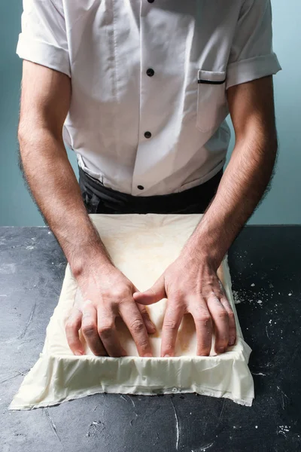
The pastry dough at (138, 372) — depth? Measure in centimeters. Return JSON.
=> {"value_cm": 138.4}
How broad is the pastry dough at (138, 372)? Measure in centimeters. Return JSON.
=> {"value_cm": 42.8}
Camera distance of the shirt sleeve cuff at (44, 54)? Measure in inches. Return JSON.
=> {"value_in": 66.0}
